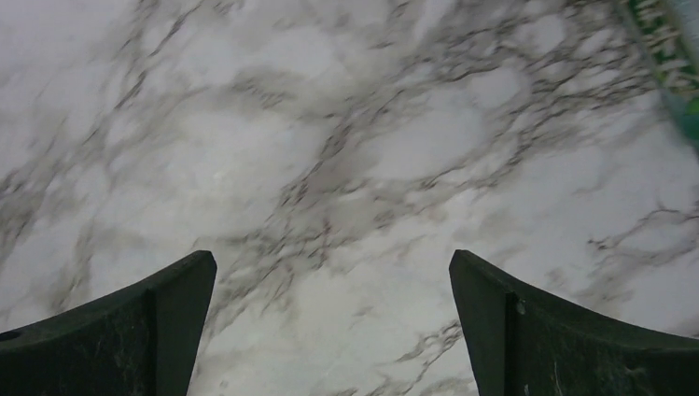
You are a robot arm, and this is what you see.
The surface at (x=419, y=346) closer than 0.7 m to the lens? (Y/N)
Y
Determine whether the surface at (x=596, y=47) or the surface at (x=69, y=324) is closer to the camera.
The surface at (x=69, y=324).
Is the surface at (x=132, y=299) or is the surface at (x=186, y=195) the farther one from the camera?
The surface at (x=186, y=195) is more distant.
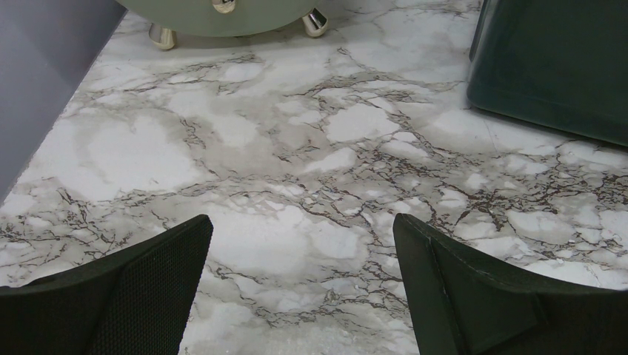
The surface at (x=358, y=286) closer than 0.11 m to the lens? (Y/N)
N
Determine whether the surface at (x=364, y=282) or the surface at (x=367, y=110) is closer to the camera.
The surface at (x=364, y=282).
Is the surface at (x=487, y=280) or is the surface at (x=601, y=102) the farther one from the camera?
The surface at (x=601, y=102) is more distant.
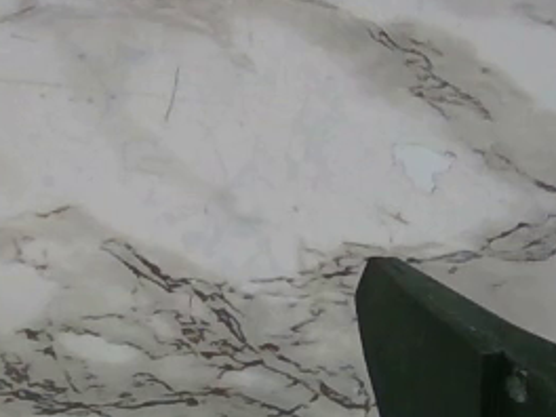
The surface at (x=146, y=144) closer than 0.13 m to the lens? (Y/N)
N
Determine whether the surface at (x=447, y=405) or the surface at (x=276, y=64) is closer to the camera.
The surface at (x=447, y=405).
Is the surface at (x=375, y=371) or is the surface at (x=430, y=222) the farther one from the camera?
The surface at (x=430, y=222) is more distant.
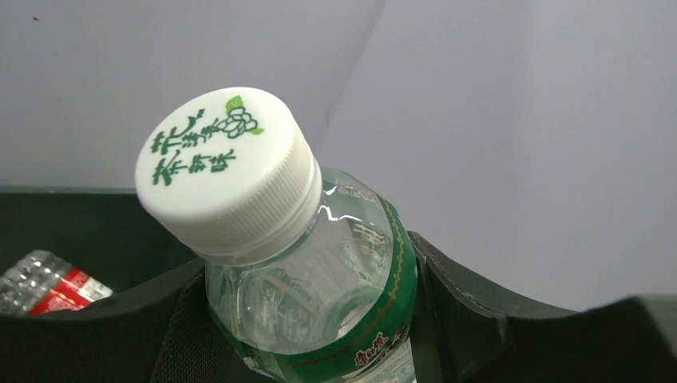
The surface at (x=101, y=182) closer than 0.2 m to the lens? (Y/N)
N
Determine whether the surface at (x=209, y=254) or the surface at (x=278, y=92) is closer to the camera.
The surface at (x=209, y=254).
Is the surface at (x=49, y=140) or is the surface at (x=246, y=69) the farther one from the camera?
The surface at (x=246, y=69) is more distant.
